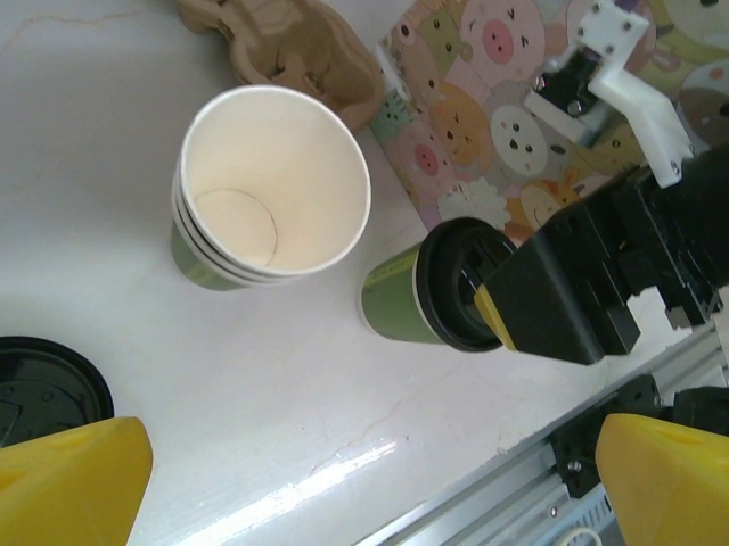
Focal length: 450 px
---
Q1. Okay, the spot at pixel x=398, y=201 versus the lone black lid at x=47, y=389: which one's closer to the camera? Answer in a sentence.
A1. The lone black lid at x=47, y=389 is in front.

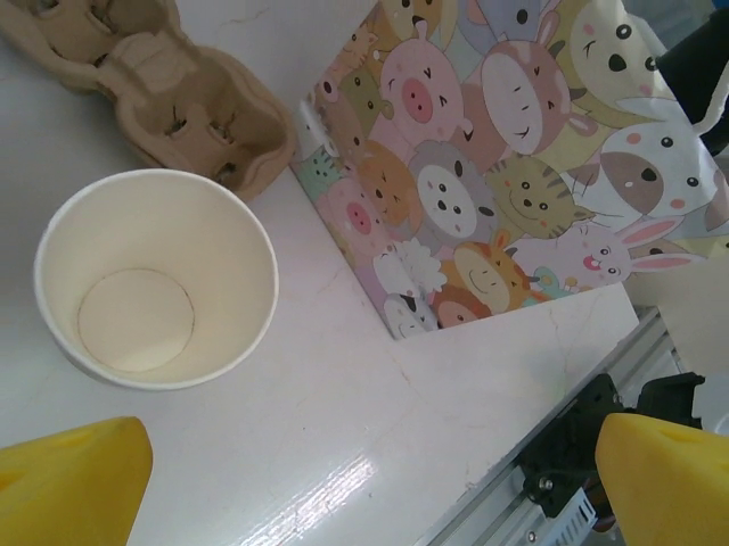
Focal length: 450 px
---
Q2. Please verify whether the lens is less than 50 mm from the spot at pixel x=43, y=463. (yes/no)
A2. no

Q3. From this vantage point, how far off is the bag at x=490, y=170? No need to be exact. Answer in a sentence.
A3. The depth is 242 mm.

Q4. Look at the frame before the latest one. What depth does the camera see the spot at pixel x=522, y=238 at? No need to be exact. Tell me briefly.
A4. 327 mm, roughly.

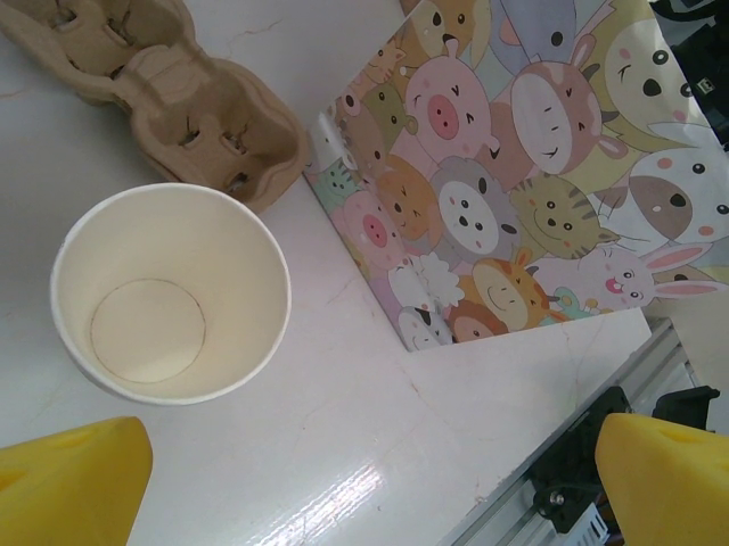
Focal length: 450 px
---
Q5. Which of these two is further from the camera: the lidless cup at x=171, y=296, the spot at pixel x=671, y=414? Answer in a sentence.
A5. The spot at pixel x=671, y=414 is more distant.

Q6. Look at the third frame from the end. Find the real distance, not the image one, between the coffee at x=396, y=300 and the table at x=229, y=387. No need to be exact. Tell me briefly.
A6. About 130 mm, straight-line.

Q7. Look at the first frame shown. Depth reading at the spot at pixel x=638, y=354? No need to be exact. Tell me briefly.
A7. Approximately 556 mm.

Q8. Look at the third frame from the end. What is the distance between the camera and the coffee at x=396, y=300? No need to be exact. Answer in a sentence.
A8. The camera is 303 mm from the coffee at x=396, y=300.

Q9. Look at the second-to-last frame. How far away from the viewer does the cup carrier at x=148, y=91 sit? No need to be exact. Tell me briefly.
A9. Depth: 283 mm.

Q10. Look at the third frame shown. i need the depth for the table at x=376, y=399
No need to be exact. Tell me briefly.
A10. Looks like 368 mm.

